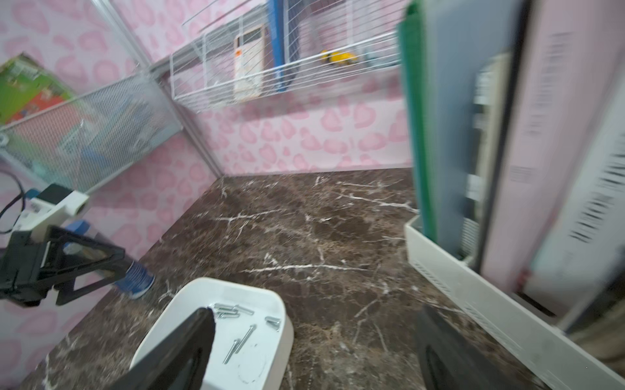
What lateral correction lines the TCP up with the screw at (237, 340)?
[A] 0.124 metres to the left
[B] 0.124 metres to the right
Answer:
[A]
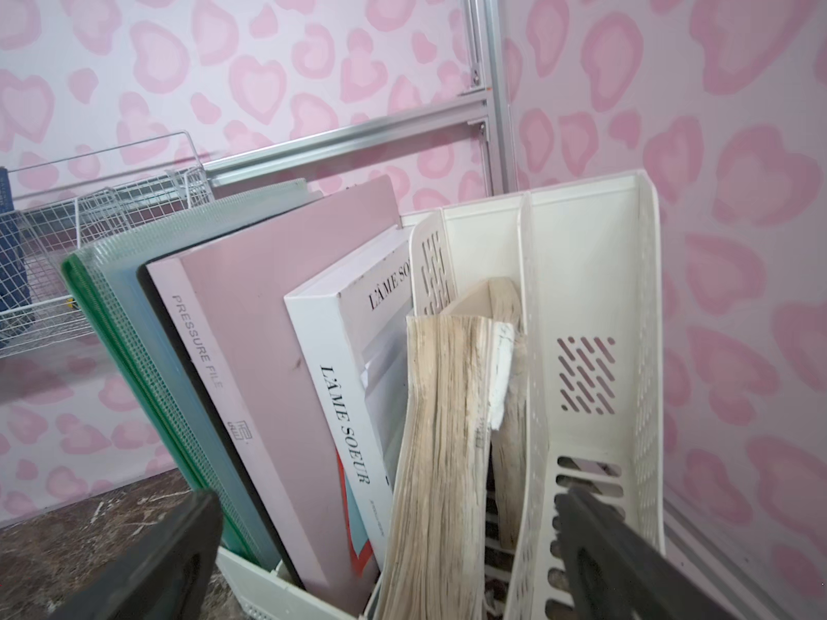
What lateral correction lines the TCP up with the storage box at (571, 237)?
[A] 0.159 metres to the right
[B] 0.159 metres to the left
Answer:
[A]
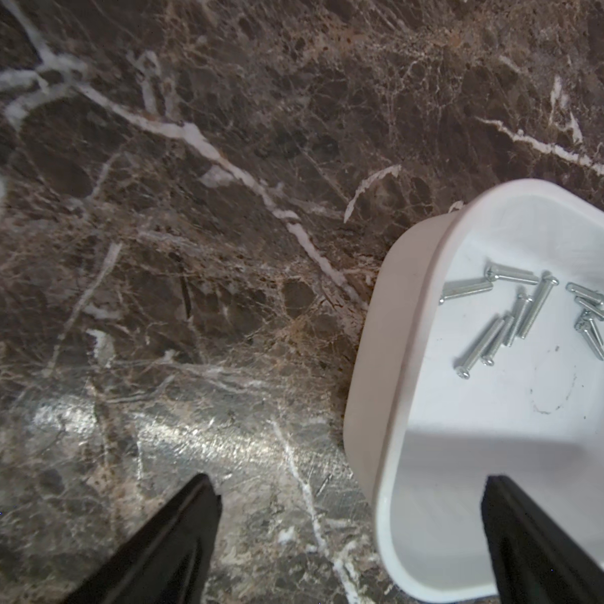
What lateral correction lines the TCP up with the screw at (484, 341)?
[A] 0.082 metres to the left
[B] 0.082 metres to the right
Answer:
[B]
